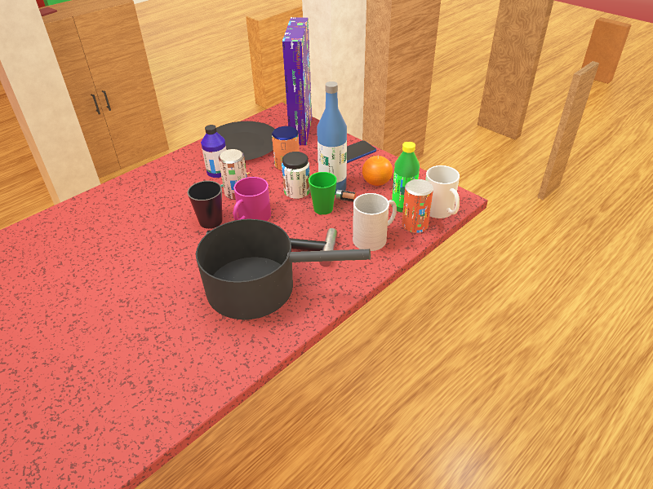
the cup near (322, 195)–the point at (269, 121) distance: 2 ft
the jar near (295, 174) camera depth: 5 ft
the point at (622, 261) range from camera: 8 ft
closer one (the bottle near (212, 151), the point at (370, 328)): The bottle near (212, 151)
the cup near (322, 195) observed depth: 4 ft
